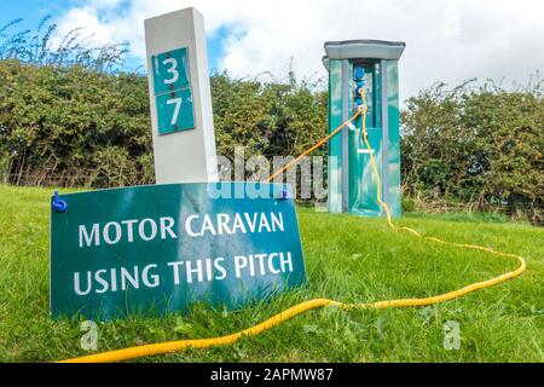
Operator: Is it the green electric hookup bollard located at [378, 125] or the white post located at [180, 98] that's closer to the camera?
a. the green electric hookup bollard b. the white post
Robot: b
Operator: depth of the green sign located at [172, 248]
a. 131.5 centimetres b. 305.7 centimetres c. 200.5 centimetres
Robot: a
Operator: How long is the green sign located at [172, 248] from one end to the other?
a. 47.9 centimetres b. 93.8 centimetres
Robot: a
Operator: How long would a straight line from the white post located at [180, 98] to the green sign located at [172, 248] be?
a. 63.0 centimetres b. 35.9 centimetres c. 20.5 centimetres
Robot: b
